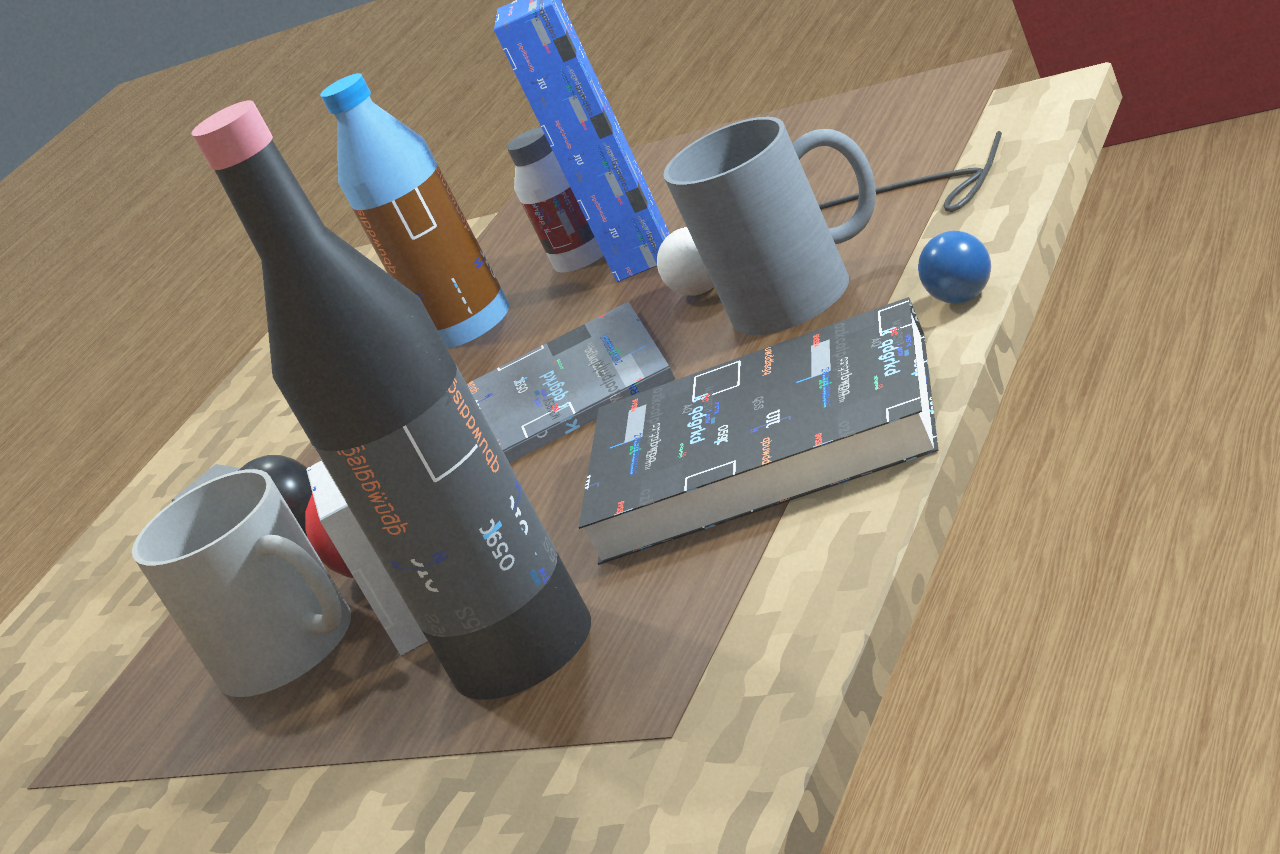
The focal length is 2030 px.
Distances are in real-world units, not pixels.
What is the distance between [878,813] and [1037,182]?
1139 millimetres

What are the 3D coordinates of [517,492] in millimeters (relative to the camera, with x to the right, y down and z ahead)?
(-58, 31, 957)

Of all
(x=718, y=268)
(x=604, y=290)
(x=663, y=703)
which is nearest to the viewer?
(x=663, y=703)

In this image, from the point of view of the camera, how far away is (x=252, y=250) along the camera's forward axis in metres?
4.895

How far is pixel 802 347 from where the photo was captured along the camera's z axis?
3.595 feet

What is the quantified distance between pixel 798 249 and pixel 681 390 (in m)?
0.117

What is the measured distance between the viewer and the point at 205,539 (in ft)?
3.667

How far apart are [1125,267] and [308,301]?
2279 mm

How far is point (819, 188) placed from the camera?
4.391ft

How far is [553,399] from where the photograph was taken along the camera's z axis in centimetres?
121.3

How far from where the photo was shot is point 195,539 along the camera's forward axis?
1.114m

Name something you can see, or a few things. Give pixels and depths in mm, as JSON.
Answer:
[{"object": "ball", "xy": [682, 265], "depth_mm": 1249}]

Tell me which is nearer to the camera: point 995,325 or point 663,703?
point 663,703

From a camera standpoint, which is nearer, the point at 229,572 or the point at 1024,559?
the point at 229,572

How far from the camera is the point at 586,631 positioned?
98.8 cm

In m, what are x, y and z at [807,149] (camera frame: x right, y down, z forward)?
(0.097, -0.160, 1.171)

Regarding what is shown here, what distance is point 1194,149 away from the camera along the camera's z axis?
3222 millimetres

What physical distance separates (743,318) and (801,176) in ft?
0.295
